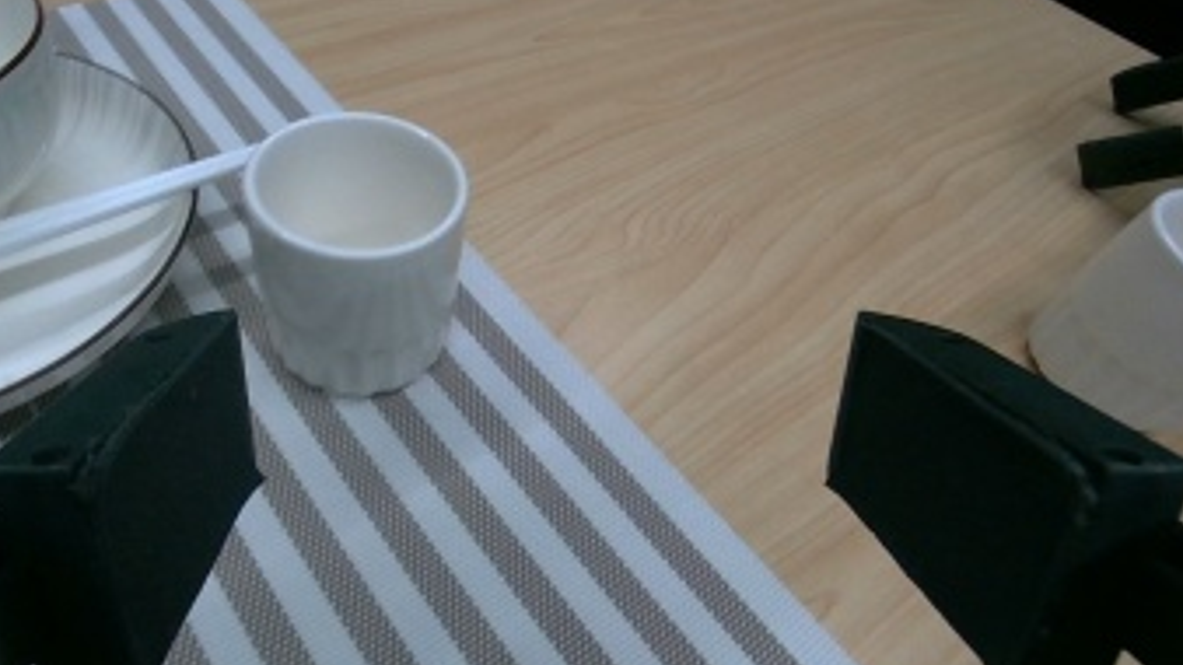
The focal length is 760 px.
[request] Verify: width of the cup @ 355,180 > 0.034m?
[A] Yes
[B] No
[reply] [A]
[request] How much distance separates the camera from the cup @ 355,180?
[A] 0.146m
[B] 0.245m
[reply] [B]
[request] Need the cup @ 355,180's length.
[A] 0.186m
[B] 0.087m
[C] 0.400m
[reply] [B]
